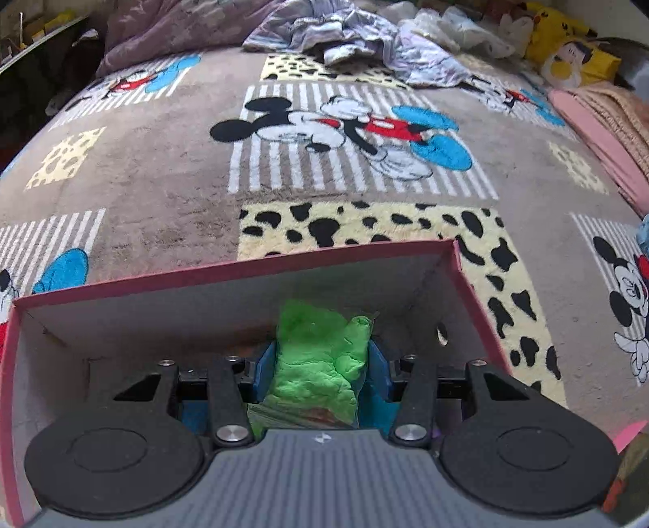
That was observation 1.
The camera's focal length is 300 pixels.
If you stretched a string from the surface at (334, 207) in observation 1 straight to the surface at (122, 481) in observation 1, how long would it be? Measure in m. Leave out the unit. 0.297
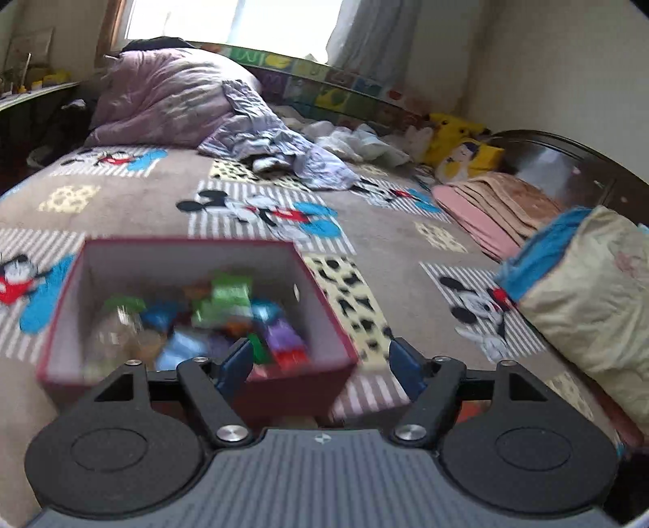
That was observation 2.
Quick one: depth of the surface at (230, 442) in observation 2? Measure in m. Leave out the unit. 0.058
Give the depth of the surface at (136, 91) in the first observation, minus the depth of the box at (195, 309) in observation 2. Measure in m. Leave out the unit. 0.127
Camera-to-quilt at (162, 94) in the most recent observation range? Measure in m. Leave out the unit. 0.861
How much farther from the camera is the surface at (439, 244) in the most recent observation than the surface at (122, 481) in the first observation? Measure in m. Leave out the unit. 0.762
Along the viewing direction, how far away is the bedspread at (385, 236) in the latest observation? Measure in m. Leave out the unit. 0.745
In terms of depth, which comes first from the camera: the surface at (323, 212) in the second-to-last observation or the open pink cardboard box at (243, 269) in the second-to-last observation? open pink cardboard box at (243, 269) in the second-to-last observation
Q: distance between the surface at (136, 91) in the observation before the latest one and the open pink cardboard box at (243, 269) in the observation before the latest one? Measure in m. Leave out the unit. 0.613
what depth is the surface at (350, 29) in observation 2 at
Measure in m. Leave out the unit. 1.207
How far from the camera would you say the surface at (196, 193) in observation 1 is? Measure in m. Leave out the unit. 0.312
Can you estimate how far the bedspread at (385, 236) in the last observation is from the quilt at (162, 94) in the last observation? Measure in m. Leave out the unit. 0.935
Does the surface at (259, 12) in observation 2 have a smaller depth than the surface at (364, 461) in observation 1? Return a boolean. False
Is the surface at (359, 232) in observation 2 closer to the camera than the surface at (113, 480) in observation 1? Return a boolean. False
